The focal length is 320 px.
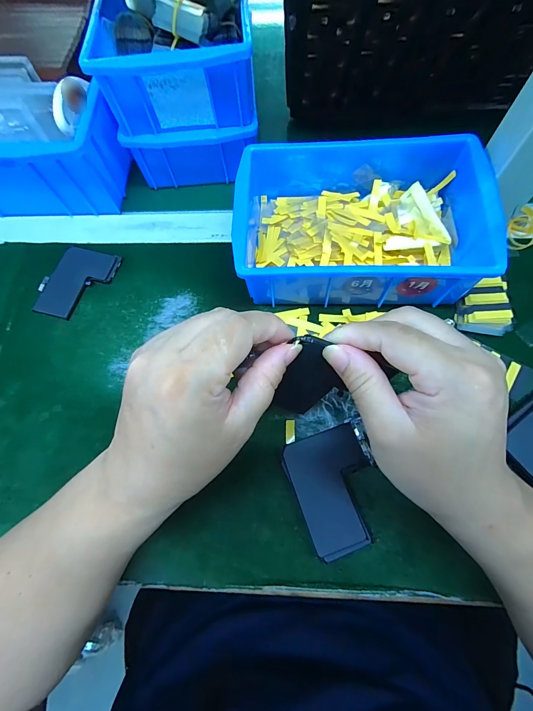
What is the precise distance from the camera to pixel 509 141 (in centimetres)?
23.8

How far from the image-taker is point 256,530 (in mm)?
235

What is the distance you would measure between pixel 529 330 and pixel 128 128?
40.0cm

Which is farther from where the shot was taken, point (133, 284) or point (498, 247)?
point (133, 284)

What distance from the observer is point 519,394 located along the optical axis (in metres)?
0.259

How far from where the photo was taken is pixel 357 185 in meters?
0.313

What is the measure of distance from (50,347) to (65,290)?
59 mm

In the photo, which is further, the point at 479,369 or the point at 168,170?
the point at 168,170

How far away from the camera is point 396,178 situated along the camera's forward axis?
0.301 metres

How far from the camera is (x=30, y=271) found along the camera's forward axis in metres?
0.325

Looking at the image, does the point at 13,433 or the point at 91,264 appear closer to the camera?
the point at 13,433

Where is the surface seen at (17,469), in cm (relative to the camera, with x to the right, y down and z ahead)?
(-20.1, 9.2, 25.9)

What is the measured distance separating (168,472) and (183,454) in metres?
0.013

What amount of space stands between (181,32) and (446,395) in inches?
13.24

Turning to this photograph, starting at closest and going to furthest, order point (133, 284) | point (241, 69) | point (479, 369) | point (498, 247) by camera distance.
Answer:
point (479, 369), point (498, 247), point (241, 69), point (133, 284)

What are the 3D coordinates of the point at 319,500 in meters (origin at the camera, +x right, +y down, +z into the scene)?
(0.038, 0.103, 0.227)

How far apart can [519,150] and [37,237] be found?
44.3cm

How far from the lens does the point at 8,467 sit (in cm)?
25.9

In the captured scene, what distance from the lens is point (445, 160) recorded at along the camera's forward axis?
0.929 feet

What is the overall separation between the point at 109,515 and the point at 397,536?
19.2 centimetres

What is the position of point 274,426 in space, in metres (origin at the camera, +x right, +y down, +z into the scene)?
(0.006, 0.058, 0.260)

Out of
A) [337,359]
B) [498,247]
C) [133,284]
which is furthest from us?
[133,284]

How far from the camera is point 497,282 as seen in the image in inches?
11.07
